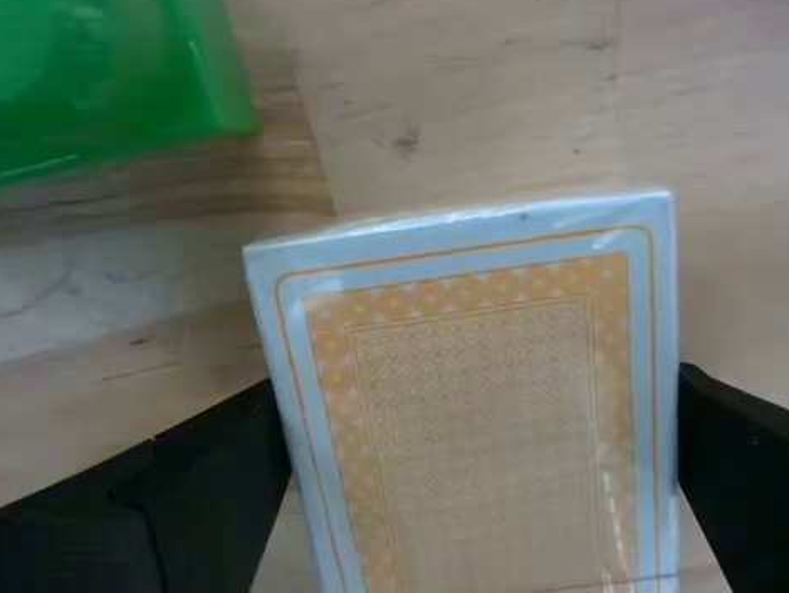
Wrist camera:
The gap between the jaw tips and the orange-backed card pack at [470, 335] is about 28 mm.
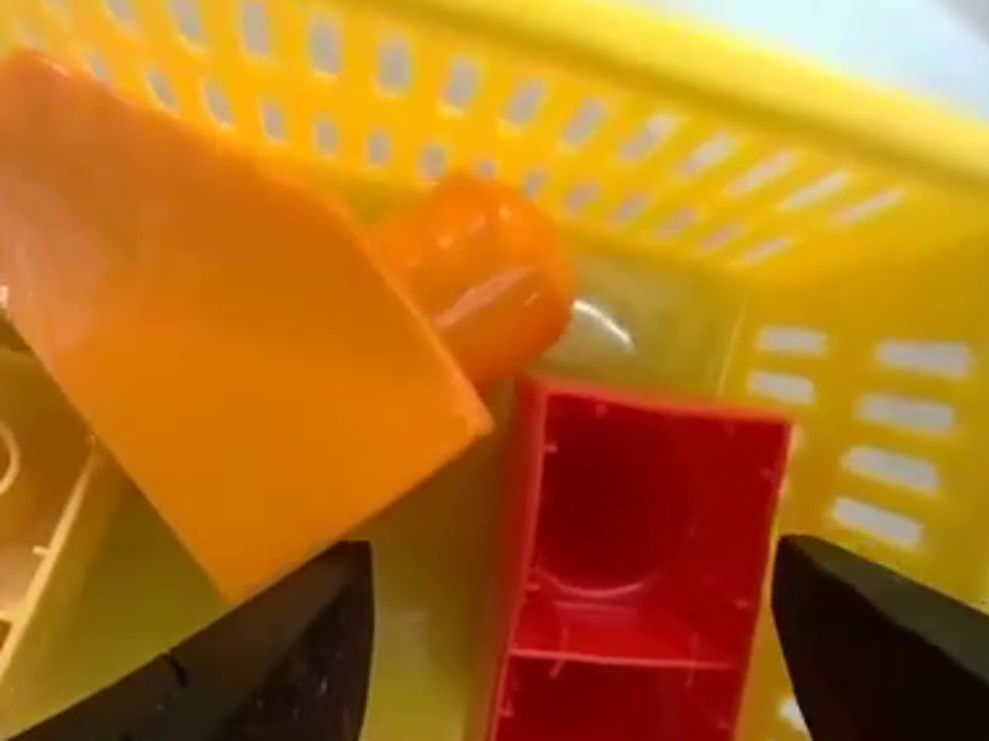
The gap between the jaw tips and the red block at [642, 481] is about 15 mm.
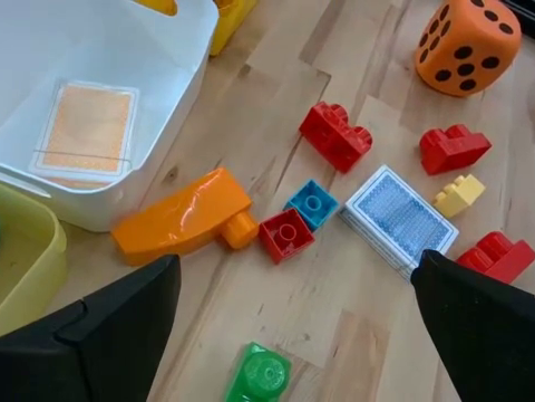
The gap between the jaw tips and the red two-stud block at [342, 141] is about 233 mm.
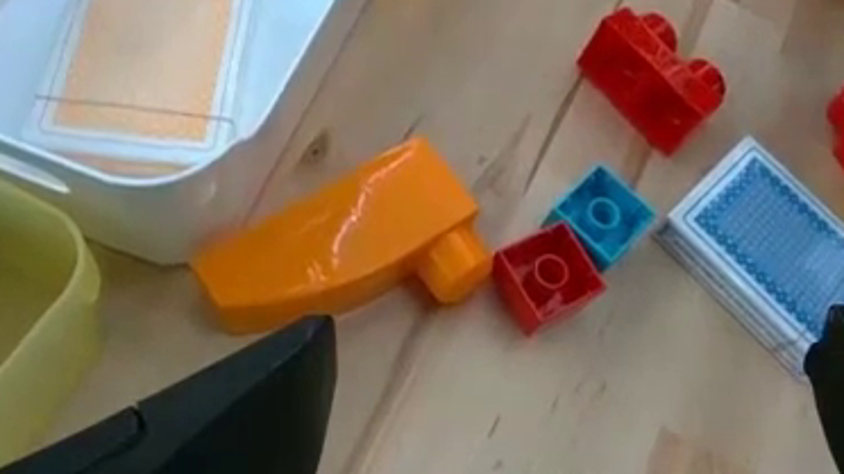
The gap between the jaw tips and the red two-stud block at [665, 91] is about 234 mm.
